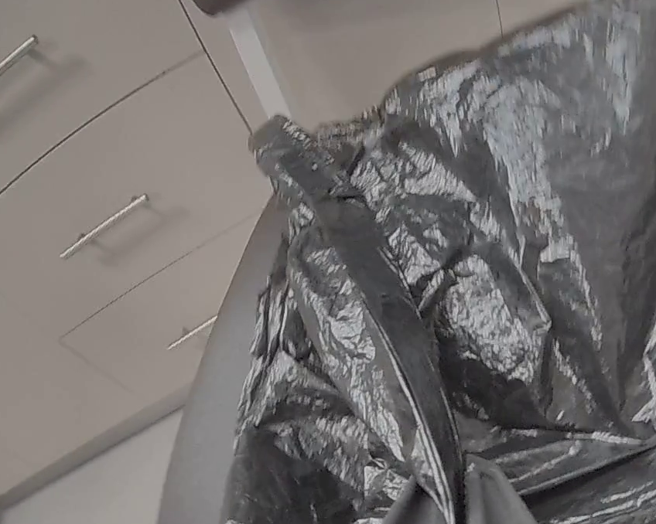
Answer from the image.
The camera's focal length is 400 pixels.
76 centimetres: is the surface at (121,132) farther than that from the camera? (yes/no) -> no
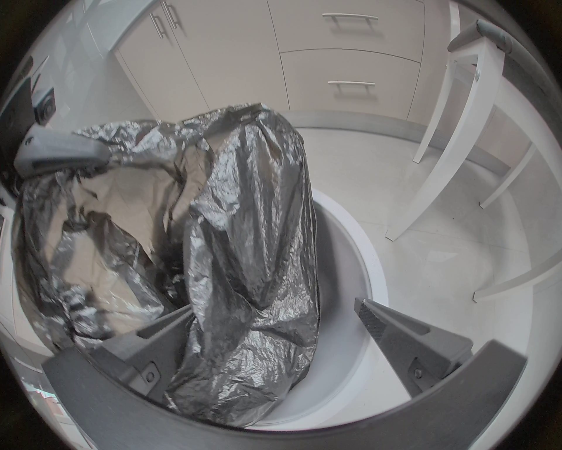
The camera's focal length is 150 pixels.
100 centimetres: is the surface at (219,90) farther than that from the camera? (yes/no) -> no
